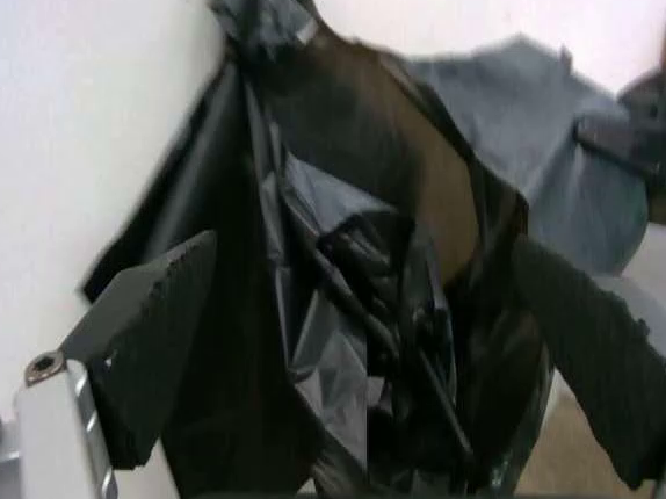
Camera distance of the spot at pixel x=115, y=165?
Approx. 0.227 metres.
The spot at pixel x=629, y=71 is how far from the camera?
Approx. 0.882 metres.
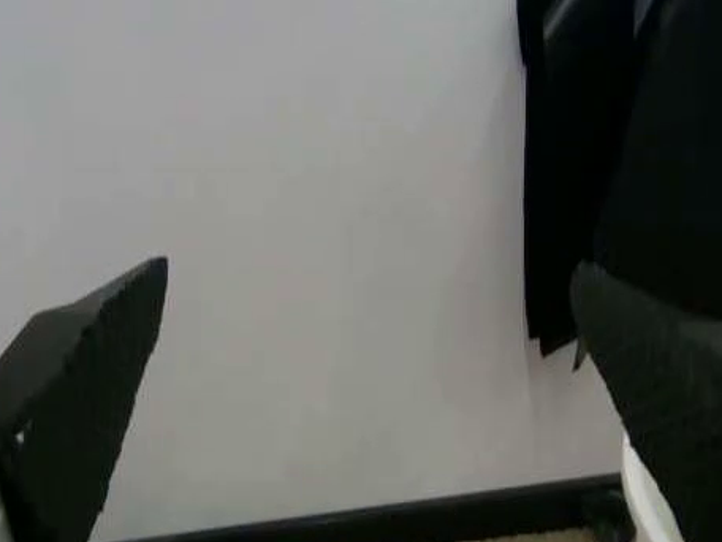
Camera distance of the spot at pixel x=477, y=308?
Approx. 0.565 metres.
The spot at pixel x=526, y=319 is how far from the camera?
Approx. 0.551 metres.
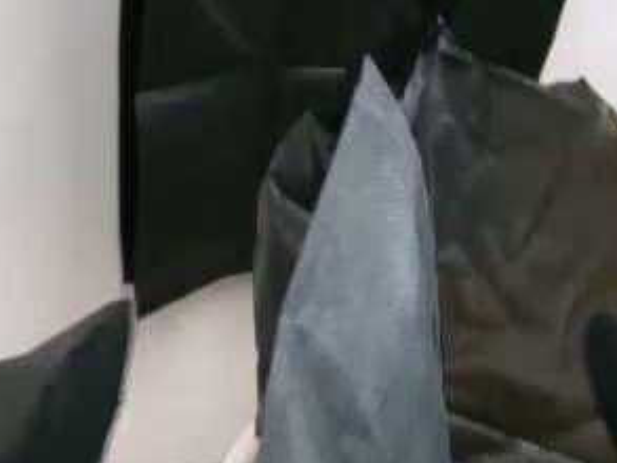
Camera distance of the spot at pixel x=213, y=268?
Approx. 0.465 metres.
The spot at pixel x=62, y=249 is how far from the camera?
Approx. 0.441 metres.
